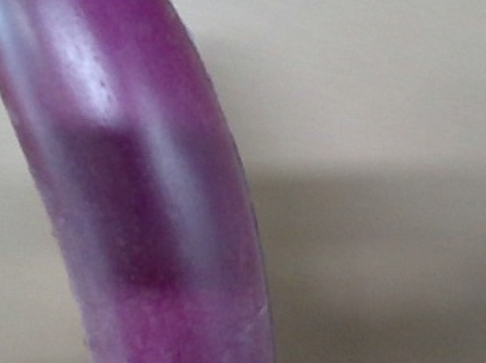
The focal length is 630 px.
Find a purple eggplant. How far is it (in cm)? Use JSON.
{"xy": [95, 63], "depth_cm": 8.8}
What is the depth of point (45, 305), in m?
0.242
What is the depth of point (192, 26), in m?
0.226
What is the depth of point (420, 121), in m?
0.235
